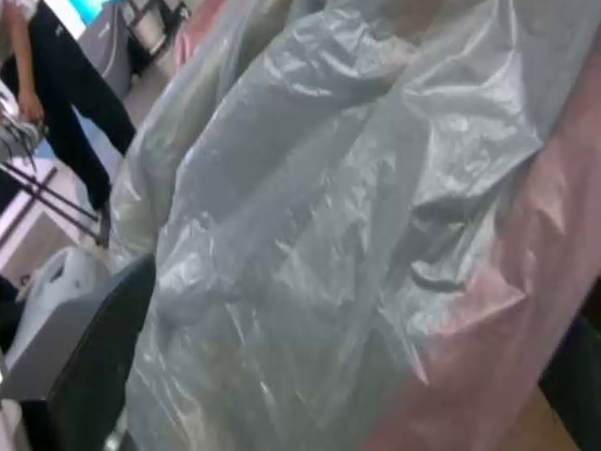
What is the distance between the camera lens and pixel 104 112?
1.921 meters

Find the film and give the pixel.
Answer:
(349, 207)

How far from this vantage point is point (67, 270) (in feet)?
4.074

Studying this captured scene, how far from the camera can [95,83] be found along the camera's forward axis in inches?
72.55

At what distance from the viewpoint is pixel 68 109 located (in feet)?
6.063
